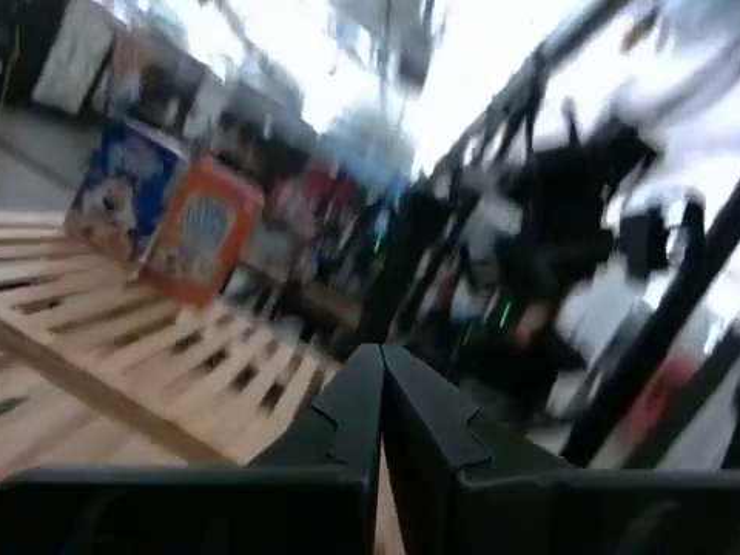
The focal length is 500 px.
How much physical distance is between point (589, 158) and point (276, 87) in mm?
4476

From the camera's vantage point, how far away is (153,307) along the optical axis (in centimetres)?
41.7

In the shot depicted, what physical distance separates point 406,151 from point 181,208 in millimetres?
4105

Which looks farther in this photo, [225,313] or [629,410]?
[629,410]

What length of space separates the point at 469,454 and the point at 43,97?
5.244m

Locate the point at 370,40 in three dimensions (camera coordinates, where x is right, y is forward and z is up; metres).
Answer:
(-0.001, 4.333, 2.050)

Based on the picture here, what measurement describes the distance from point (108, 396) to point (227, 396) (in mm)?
85

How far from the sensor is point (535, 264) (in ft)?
1.393

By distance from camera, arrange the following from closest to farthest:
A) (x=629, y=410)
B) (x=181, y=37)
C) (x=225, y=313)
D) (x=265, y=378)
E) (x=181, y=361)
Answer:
1. (x=181, y=361)
2. (x=265, y=378)
3. (x=225, y=313)
4. (x=629, y=410)
5. (x=181, y=37)

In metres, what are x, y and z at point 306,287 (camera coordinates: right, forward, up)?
(-0.236, 1.811, -0.037)

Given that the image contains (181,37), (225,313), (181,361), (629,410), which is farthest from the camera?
(181,37)

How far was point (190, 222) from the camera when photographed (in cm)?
44.0

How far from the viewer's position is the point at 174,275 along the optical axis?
0.445 meters

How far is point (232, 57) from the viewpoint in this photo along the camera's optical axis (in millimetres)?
4501

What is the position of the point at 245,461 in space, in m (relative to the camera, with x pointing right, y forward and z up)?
(-0.073, 0.286, -0.108)

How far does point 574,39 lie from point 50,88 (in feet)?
13.637

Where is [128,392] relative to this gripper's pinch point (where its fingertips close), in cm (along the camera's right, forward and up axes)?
(-14.6, 17.5, -4.8)

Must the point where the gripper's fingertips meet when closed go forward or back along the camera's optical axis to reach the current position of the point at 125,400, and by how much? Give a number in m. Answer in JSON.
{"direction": "forward", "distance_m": 0.171}

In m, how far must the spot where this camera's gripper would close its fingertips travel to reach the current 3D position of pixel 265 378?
0.324

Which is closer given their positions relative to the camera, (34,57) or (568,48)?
(568,48)

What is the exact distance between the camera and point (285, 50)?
445.2 centimetres

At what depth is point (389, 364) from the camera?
92 millimetres

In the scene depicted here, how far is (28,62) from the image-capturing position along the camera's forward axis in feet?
12.833

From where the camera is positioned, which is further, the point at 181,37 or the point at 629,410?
the point at 181,37

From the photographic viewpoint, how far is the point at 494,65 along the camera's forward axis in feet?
13.615

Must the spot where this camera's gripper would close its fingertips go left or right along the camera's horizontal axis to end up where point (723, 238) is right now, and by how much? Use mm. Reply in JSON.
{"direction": "right", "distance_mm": 475}

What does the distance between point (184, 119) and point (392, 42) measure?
2.024 meters
